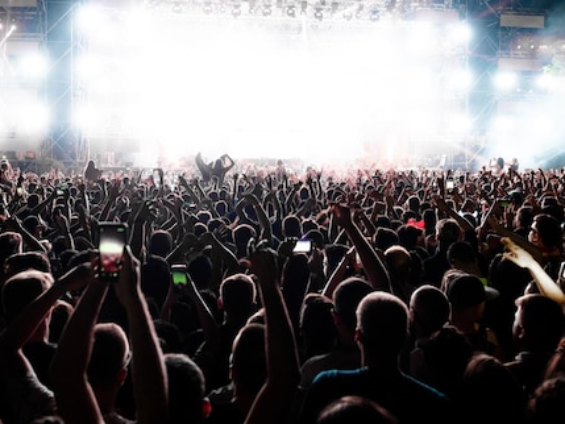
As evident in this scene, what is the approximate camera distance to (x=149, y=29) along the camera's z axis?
3070 cm

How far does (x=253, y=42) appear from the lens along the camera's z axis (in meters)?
33.1

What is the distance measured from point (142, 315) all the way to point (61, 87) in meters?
27.1

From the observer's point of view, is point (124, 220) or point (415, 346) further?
point (124, 220)

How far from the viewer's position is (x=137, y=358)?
2193 millimetres

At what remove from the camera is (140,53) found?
3142 centimetres

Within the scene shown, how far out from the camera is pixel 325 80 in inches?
1369

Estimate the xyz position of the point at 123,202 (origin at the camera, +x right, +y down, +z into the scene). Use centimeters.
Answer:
(-263, -16, 1099)

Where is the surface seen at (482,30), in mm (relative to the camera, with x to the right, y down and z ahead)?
(9825, -8916, 33817)

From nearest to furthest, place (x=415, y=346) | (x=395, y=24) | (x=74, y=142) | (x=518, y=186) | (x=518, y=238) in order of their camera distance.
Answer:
1. (x=415, y=346)
2. (x=518, y=238)
3. (x=518, y=186)
4. (x=74, y=142)
5. (x=395, y=24)

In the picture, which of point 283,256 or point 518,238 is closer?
point 283,256

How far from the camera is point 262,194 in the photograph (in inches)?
495

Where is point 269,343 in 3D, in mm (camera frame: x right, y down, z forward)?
(-50, 489, 2519)

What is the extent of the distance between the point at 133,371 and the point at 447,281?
106 inches

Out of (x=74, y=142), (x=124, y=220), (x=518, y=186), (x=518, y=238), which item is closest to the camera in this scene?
(x=518, y=238)

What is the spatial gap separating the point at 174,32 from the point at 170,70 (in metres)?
2.21

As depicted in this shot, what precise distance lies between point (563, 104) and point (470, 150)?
247 inches

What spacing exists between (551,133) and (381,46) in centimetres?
1114

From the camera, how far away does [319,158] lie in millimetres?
36282

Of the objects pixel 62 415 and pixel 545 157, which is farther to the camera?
pixel 545 157

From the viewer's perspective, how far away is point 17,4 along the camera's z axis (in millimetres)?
28968

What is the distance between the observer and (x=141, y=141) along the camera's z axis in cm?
3382

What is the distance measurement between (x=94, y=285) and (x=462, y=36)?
33.6 m
